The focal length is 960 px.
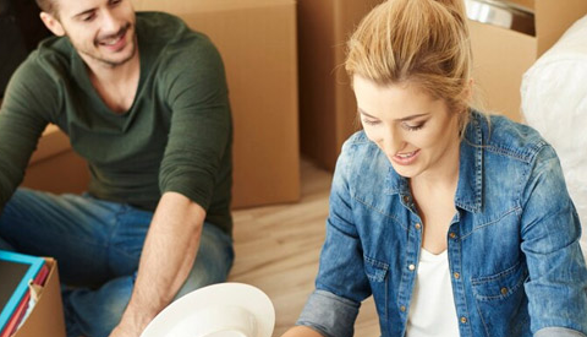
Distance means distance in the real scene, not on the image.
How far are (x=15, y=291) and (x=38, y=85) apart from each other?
416 millimetres

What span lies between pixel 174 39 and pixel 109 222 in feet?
1.28

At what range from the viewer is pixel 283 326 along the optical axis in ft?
6.20

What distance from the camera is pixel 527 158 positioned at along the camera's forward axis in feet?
3.86

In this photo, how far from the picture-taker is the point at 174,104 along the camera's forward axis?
5.66ft

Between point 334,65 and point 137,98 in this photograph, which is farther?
point 334,65

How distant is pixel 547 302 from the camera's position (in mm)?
1149

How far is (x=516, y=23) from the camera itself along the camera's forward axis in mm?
1828

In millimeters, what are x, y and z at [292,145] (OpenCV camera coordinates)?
(-2, -55, 2281)

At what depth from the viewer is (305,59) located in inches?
94.1

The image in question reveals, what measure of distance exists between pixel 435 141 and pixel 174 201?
23.4 inches

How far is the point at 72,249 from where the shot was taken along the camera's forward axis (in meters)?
1.88

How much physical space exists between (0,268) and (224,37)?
79cm

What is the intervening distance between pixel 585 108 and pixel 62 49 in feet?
3.15

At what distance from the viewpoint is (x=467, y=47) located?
113cm

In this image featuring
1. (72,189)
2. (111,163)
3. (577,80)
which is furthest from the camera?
(72,189)

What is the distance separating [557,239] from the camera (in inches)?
45.5

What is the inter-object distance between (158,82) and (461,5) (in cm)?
76

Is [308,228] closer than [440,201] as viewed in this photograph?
No

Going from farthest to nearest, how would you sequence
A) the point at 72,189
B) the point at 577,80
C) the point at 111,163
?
the point at 72,189 > the point at 111,163 > the point at 577,80

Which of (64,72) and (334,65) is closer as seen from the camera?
(64,72)

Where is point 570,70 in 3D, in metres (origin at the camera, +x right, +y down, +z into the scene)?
(0.44, -0.16, 1.55)

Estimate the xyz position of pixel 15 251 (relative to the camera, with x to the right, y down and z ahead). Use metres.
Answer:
(-0.55, 0.17, 1.87)
